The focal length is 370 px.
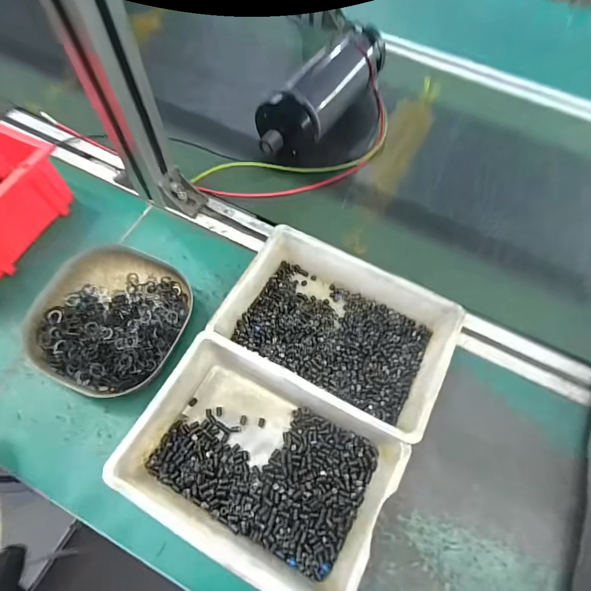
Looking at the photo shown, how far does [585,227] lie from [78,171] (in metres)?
0.646

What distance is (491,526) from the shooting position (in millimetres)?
319

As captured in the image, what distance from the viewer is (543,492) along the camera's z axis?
12.91 inches

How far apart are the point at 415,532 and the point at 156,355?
284 millimetres

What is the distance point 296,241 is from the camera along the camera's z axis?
0.388 metres

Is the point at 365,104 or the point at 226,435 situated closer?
the point at 226,435

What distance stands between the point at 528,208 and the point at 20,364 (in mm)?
614

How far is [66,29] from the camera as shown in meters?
0.273

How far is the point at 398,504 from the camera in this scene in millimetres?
323

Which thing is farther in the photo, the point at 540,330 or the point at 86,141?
the point at 86,141

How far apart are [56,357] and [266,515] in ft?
0.808

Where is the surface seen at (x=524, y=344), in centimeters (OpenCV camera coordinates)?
(24.7, 5.3, 39.4)

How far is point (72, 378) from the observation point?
349 millimetres

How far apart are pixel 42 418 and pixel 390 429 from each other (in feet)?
1.054

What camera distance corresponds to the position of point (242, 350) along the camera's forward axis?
0.329m

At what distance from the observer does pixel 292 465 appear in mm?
320

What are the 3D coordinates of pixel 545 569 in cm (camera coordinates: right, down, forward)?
(20.9, 22.9, 30.5)

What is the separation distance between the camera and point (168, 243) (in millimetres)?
435

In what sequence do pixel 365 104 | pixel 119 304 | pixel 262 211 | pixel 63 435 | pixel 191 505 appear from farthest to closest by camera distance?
pixel 365 104
pixel 262 211
pixel 119 304
pixel 63 435
pixel 191 505

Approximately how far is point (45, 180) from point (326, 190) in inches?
12.64

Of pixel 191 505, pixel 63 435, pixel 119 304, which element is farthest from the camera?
pixel 119 304

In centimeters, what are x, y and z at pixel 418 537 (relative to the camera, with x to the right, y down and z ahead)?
(10.5, 20.7, 31.3)

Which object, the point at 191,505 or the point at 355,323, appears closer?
the point at 191,505
